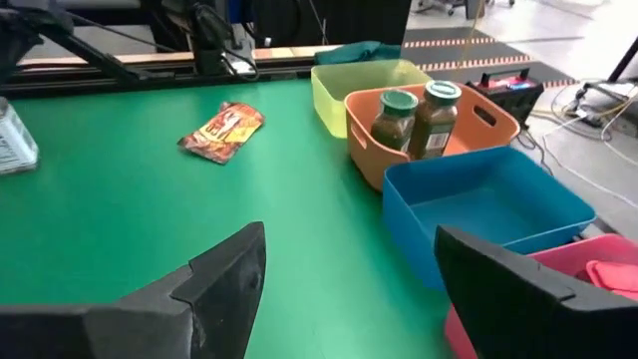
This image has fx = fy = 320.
Q1. If you stood behind the lens, would the brown crinkly sachet @ column 215, row 141 be on your right compared to the jar @ column 393, row 123?
A1. No.

Q2. Sorting the brown crinkly sachet @ column 215, row 141 and the jar @ column 393, row 123 by pixel x in ascending order, which comes first, the jar @ column 393, row 123 or the brown crinkly sachet @ column 215, row 141?
A2. The brown crinkly sachet.

